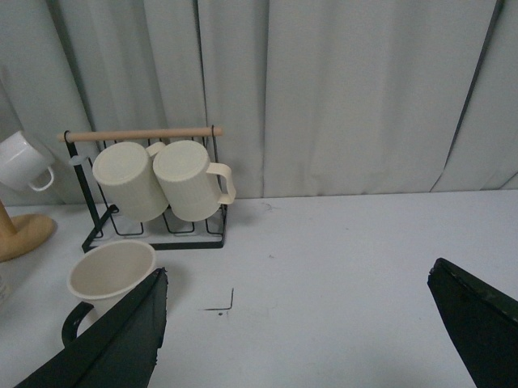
In the gripper's forward direction, the gap from the tips to the small white mug at (123,167) measures 30.3 cm.
The lateral correction needed for the cup at (186,173) is to the left.
The left/right displacement of the small white mug at (123,167) relative to the tool tip is 18.5 cm left.
Relative to the jaws, the side-to-side position of the rack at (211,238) is 8.7 cm left.
